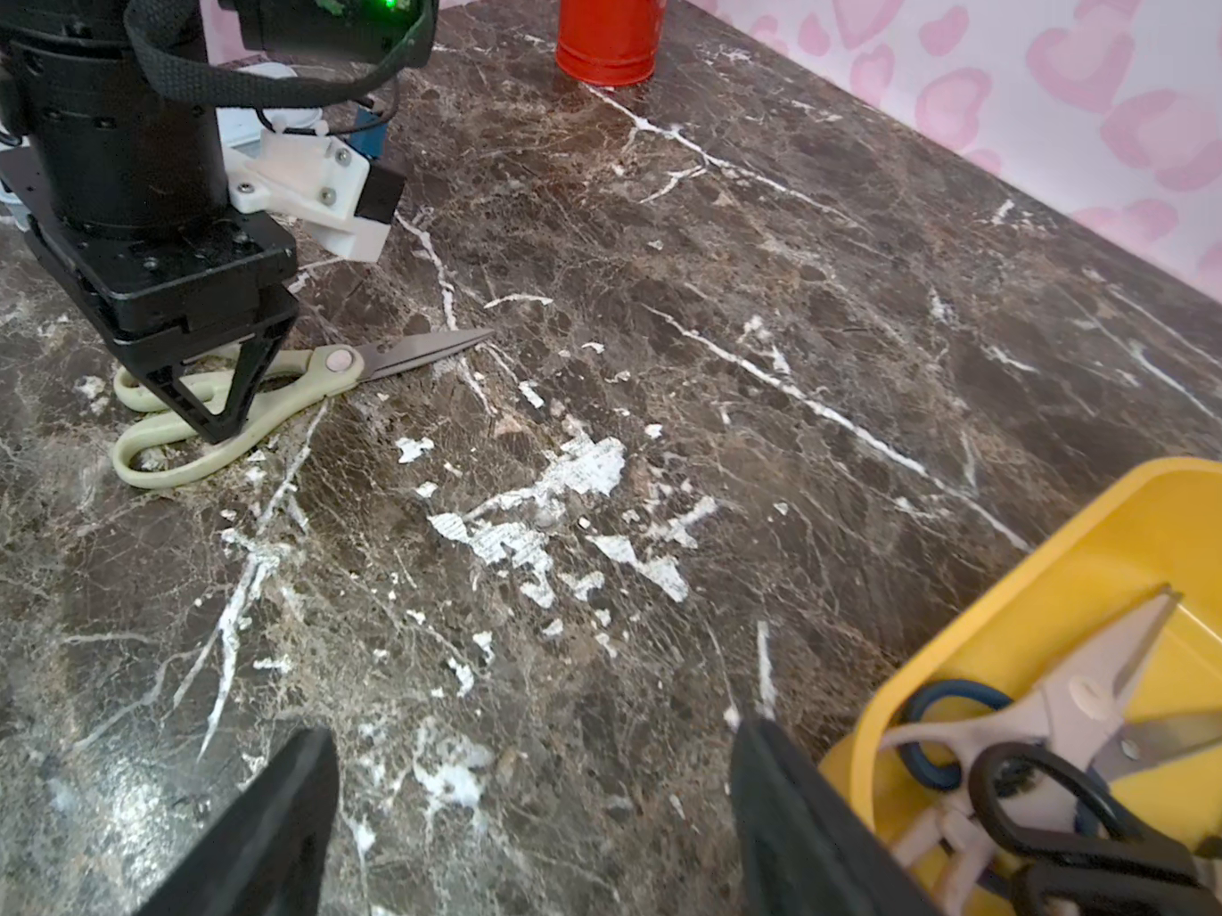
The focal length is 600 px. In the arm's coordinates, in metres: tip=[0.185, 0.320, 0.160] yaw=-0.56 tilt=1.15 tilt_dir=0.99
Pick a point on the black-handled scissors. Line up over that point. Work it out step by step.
Black-handled scissors: at (1134, 880)
Going straight down, the gripper lands at: (508, 862)
Gap right in the image: about 0.188 m
Gap up in the image: about -0.006 m
Image right, in the arm's axes = (cos(yaw), sin(yaw)) = (cos(-0.56), sin(-0.56)) = (0.847, -0.531)
Image up, in the arm's axes = (-sin(yaw), cos(yaw)) = (0.531, 0.847)
Move = gap right * image right + gap up * image up = 0.188 * (0.847, -0.531) + (-0.006) * (0.531, 0.847) = (0.156, -0.105) m
Target = tip + move = (0.185, 0.320) + (0.156, -0.105) = (0.341, 0.215) m
Length of the move = sqrt(0.156^2 + (-0.105)^2) = 0.188 m
Lined up before the move (within 0.02 m)? 0.188 >= 0.02, so no
